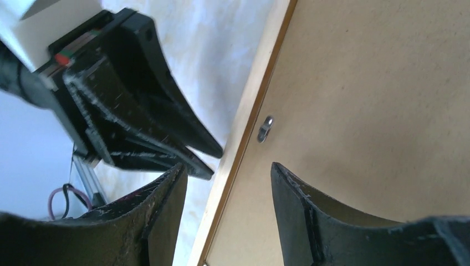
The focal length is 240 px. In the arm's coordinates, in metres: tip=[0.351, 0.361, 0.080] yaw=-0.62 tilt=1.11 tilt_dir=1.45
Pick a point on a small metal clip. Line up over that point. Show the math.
Small metal clip: at (265, 127)
Going straight down, the gripper lands at: (277, 162)
Error right in the image ≈ -0.009 m
Error up in the image ≈ 0.028 m
Image right, in the arm's axes = (cos(yaw), sin(yaw)) = (cos(-0.62), sin(-0.62)) = (0.814, -0.581)
Image up, in the arm's axes = (-sin(yaw), cos(yaw)) = (0.581, 0.814)
Move = error right · image right + error up · image up = -0.009 · (0.814, -0.581) + 0.028 · (0.581, 0.814) = (0.009, 0.028) m
New position = tip + move = (0.351, 0.361) + (0.009, 0.028) = (0.360, 0.389) m
Length of the move = √(0.009² + 0.028²) = 0.029 m
Already lined up (within 0.02 m)? 0.029 ≥ 0.02, so no
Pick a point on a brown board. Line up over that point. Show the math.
Brown board: at (366, 102)
Going straight down, the gripper lands at: (277, 162)
Error right in the image ≈ 0.064 m
Error up in the image ≈ 0.042 m
Image right, in the arm's axes = (cos(yaw), sin(yaw)) = (cos(-0.62), sin(-0.62)) = (0.814, -0.581)
Image up, in the arm's axes = (-sin(yaw), cos(yaw)) = (0.581, 0.814)
Move = error right · image right + error up · image up = 0.064 · (0.814, -0.581) + 0.042 · (0.581, 0.814) = (0.076, -0.003) m
New position = tip + move = (0.351, 0.361) + (0.076, -0.003) = (0.427, 0.358) m
Length of the move = √(0.076² + (-0.003)²) = 0.076 m
Already lined up (within 0.02 m)? 0.076 ≥ 0.02, so no
